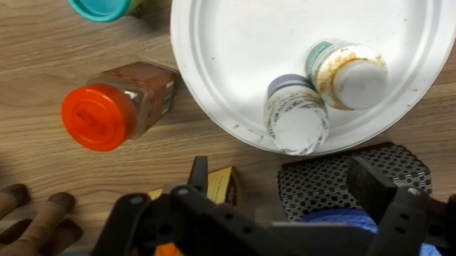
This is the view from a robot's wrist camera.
What's the minimum gripper opening that fits around the lookalike bottle located at (113, 108)?
(1) 33.3 cm
(2) 18.0 cm
(3) 5.3 cm
(4) 9.8 cm
3

What is the distance between the white plate located at (243, 40) and the lookalike bottle located at (113, 108), measured point to point?
(1) 42.6 cm
(2) 19.3 cm
(3) 13.0 cm
(4) 28.7 cm
3

Camera distance of the lookalike bottle located at (113, 108)?
(1) 120.6 cm
(2) 61.5 cm
(3) 31.3 cm
(4) 16.0 cm
4

For this image, determine the depth of the white plate located at (243, 40).
(1) 49.7 cm
(2) 23.3 cm
2

